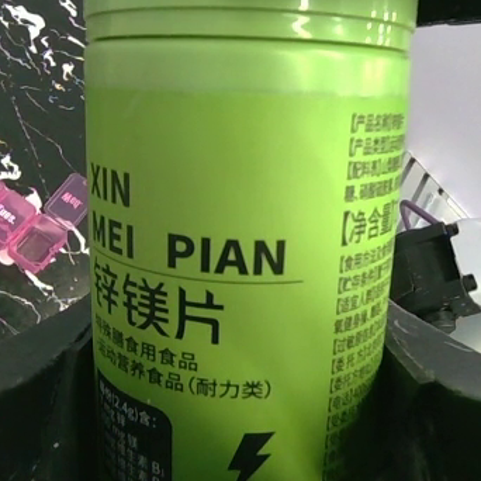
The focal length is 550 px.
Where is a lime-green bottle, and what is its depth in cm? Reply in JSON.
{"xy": [246, 90], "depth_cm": 6.5}
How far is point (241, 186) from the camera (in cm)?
6.8
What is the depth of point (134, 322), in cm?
7.8
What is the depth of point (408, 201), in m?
0.71
